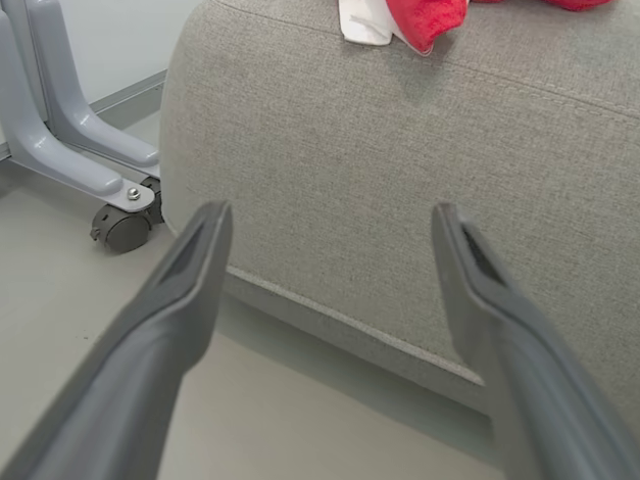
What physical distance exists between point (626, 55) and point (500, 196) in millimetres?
113

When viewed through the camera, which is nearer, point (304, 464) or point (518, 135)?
point (518, 135)

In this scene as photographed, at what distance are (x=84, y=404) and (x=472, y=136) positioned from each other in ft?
0.889

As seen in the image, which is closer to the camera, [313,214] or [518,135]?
[518,135]

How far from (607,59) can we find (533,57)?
1.72 inches

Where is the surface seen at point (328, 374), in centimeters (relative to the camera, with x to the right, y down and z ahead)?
(0.9, 13.1, 50.4)

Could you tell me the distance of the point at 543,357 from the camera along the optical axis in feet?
0.242

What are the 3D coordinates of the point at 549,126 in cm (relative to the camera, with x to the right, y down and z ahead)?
(13.1, -6.5, 28.0)

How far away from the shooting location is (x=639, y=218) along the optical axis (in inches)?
10.91

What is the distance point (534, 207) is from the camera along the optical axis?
29.3 cm

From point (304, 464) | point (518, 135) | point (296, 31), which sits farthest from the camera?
point (304, 464)

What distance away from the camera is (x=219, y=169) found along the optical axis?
0.376 m

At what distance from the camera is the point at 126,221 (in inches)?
22.53

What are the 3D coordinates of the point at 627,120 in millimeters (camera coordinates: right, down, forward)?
(172, -67, 273)

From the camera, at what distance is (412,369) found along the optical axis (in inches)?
16.76

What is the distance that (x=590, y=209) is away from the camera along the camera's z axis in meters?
0.284

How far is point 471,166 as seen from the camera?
0.297 m

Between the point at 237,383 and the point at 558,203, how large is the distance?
1.083ft

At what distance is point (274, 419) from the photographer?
0.464 m

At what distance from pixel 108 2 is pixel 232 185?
44.0 centimetres

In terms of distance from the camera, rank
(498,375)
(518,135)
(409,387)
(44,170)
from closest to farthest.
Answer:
(498,375) → (518,135) → (409,387) → (44,170)

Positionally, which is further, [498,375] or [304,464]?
[304,464]

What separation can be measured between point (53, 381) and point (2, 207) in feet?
0.884
